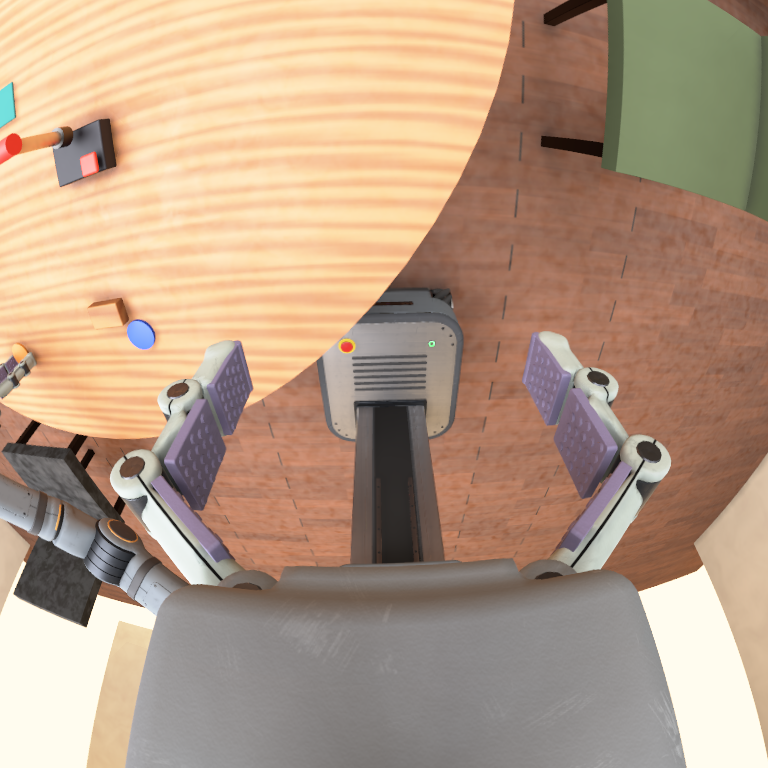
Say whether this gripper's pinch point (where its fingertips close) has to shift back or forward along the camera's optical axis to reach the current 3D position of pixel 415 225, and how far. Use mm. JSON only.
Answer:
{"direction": "forward", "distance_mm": 232}

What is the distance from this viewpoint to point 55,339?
0.43 metres

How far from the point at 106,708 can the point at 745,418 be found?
7.63m

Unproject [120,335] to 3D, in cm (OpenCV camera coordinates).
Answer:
(-36.3, -6.7, 43.6)

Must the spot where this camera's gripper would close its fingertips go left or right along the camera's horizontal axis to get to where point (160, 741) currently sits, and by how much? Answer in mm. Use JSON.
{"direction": "left", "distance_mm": 29}

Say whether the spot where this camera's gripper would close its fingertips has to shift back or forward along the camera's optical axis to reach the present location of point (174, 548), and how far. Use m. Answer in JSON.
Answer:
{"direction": "back", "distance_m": 0.068}

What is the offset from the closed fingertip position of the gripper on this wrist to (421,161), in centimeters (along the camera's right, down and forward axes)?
(3.6, -21.0, 19.1)

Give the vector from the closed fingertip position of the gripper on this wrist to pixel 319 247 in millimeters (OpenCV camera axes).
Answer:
(-70, -136, 244)

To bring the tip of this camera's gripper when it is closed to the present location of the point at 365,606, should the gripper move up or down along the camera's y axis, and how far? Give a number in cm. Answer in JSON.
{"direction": "down", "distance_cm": 4.0}

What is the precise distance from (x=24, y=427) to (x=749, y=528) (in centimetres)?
538.2

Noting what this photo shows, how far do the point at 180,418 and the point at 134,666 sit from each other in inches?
249.63

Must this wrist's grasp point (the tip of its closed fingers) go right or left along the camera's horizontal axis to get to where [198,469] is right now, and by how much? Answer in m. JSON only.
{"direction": "left", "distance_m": 0.054}

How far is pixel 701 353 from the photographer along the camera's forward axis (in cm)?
135.1

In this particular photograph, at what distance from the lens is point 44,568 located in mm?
1065

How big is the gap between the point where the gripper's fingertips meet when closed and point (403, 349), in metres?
0.91

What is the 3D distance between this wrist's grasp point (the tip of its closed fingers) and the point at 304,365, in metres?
0.35

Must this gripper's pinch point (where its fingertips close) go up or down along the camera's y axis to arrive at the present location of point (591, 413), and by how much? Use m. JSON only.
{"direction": "down", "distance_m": 0.018}

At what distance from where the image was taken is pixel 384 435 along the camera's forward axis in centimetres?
104.1

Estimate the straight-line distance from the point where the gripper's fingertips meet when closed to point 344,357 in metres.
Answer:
0.92

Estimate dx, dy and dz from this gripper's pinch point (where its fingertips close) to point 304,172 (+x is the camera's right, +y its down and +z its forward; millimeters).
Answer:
(-80, -201, 195)
